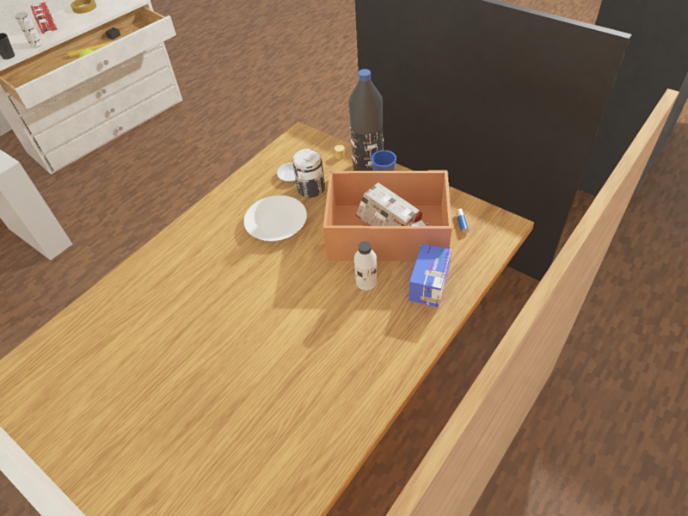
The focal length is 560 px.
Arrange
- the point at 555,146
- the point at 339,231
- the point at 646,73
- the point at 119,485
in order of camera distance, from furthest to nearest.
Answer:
the point at 646,73
the point at 555,146
the point at 339,231
the point at 119,485

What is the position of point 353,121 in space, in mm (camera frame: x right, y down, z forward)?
(24, -358, 1466)

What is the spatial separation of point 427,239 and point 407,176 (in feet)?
0.658

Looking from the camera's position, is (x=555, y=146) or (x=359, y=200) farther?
(x=555, y=146)

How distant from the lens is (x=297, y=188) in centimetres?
156.2

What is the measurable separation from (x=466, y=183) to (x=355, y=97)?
72.0 centimetres

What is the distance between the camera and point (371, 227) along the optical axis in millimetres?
1307

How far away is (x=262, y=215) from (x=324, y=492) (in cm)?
75.3

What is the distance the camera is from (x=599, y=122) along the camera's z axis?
5.029ft

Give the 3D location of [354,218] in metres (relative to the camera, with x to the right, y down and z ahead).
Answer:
(0.029, -0.105, 1.491)

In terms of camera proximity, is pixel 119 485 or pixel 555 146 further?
pixel 555 146

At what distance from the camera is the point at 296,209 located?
1513 mm

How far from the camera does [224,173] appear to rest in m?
2.598

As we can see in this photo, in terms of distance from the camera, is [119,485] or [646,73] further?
[646,73]

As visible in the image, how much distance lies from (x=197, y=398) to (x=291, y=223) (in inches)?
20.77

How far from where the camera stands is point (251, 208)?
1.512m

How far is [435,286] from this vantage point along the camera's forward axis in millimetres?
1240

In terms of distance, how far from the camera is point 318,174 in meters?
1.501

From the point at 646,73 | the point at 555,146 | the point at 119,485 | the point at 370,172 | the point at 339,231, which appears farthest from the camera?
the point at 646,73

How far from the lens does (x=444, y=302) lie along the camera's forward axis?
130.3cm

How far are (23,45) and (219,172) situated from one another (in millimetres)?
964

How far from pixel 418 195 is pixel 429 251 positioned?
229 mm

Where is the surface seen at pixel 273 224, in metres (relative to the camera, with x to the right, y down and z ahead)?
(-0.188, -0.089, 1.493)
